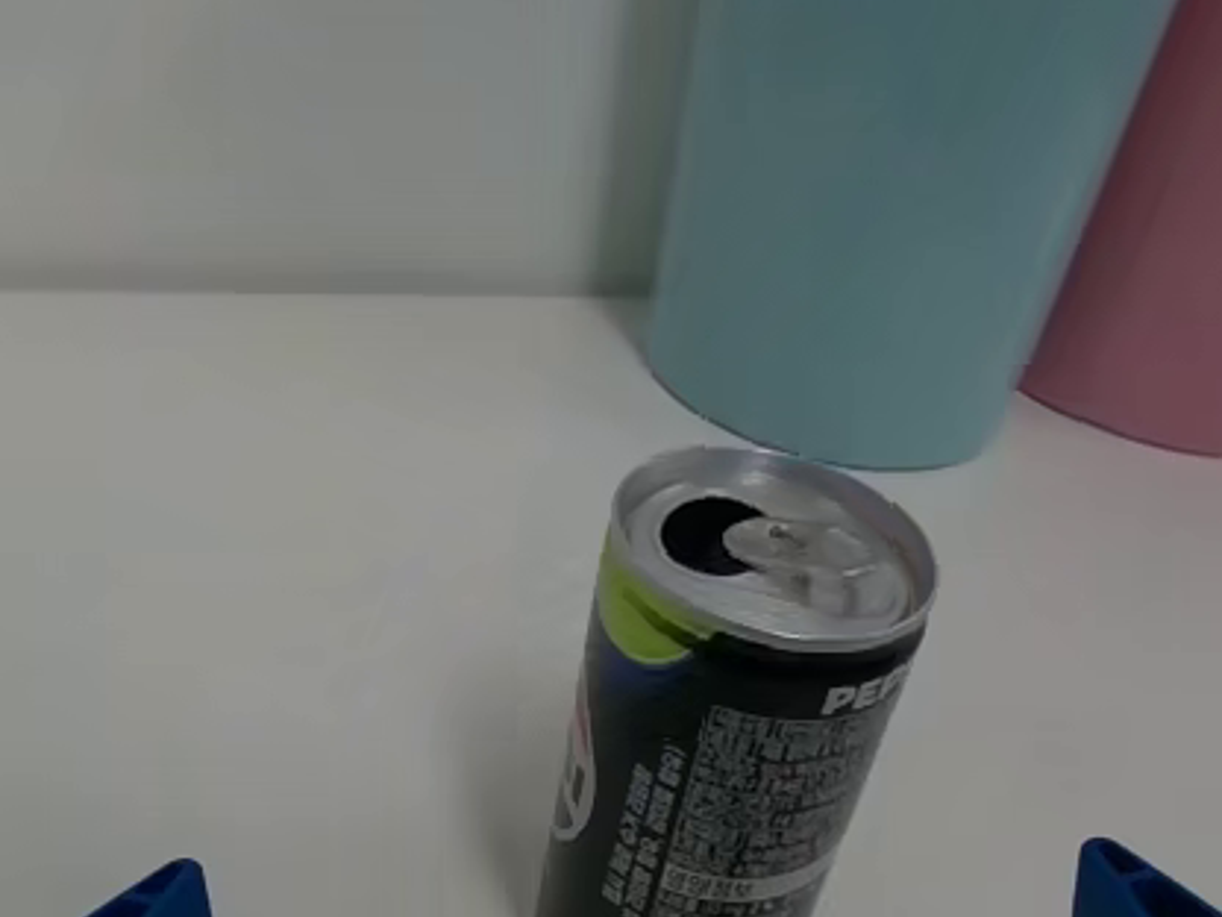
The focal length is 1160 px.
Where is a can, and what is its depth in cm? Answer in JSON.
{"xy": [744, 659], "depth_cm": 16.3}
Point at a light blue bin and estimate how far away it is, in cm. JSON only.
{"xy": [923, 13], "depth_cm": 33.8}
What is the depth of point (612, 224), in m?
0.497
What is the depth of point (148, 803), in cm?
24.6
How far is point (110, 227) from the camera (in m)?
0.434
